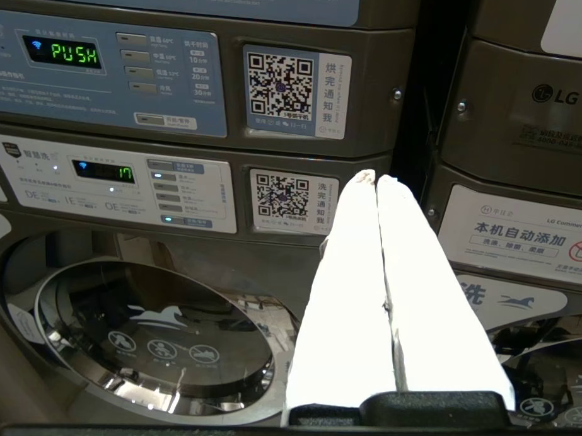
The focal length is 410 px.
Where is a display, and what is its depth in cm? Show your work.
Location: (50, 50)
Endpoints: (26, 48), (98, 56)
Span in the image = √((98 - 26)² + (56 - 48)²) = 72 px
Actual span ≈ 6.6 cm
Depth = focal length × actual span / span in the image = 410 × 6.6 / 72 = 37.6 cm
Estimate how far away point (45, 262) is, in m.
0.61
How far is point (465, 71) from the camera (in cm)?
37.3
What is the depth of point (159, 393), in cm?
80.4
